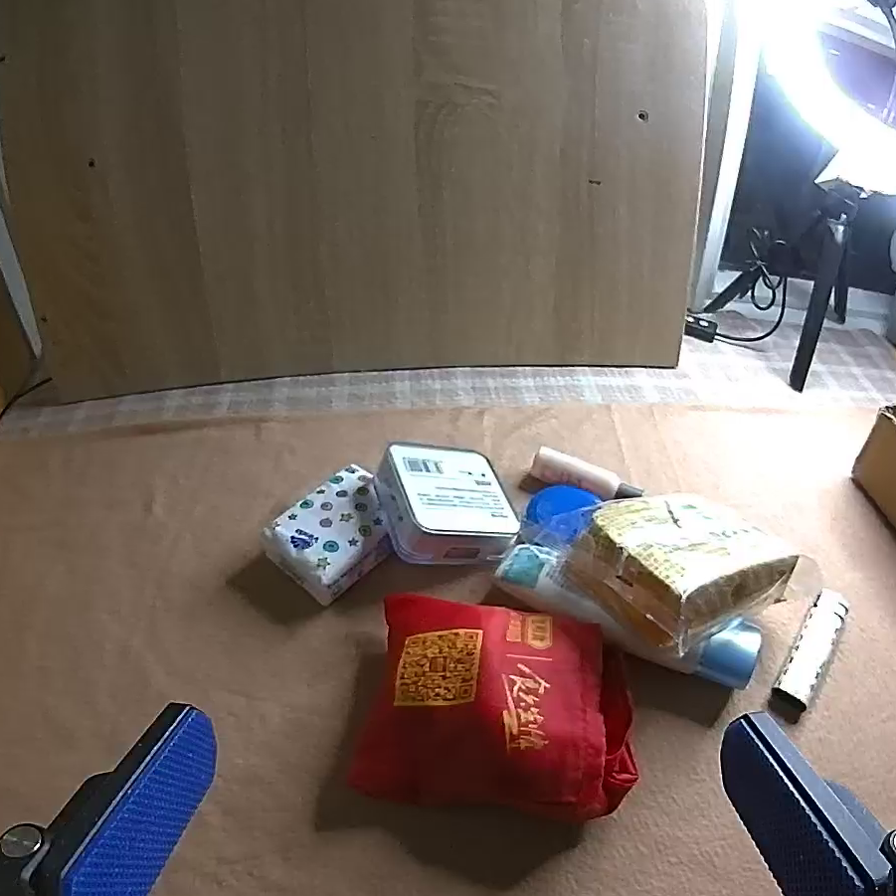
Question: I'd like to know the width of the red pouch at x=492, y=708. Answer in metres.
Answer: ~0.111 m

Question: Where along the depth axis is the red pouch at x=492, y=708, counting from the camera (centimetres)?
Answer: ~24.3 cm

